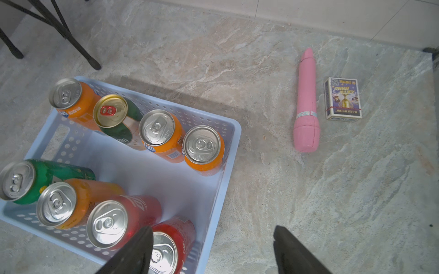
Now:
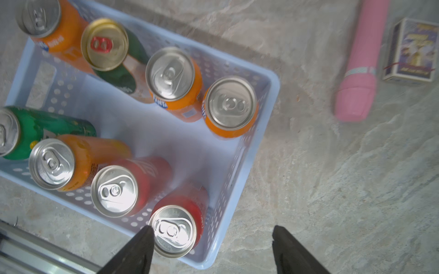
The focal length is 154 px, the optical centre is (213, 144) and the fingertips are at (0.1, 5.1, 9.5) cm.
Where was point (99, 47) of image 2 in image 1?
[106, 112]
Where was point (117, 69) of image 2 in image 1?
[118, 126]
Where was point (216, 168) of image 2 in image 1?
[201, 202]
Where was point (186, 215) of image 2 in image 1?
[169, 241]
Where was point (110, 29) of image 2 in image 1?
[115, 100]
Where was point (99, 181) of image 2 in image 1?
[95, 215]
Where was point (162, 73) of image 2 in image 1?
[151, 127]
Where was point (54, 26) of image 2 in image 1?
[75, 101]
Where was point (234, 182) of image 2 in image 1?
[213, 210]
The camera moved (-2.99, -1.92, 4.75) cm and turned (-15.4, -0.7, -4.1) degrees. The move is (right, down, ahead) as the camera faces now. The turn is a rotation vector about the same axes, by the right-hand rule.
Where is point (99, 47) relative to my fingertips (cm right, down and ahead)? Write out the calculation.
Match in image 1: (106, 112)
Lens distortion: small, but non-square pixels can throw off triangulation
Estimated depth ≈ 17.5 cm
Right of the camera ≈ -12.9 cm
Down from the camera ≈ -10.3 cm
From the fingertips = (right, down, depth) − fingertips = (-12.9, -10.3, 17.5) − (0.1, 5.1, 9.5) = (-13.0, -15.4, 8.0) cm
Between the fingers? no
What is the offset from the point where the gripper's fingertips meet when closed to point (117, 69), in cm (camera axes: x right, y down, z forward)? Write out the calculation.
Match in image 1: (118, 126)
Lens distortion: small
Corrected for the turn = (118, 126) rotated by (15.4, 0.7, 4.1) degrees = (117, 74)
Disparity in y = 74 − 69 = 5 px, too small to triangulate
Estimated depth ≈ 17.7 cm
Right of the camera ≈ -11.0 cm
Down from the camera ≈ -8.0 cm
From the fingertips = (right, down, depth) − fingertips = (-11.0, -8.0, 17.7) − (0.1, 5.1, 9.5) = (-11.1, -13.1, 8.2) cm
Between the fingers? no
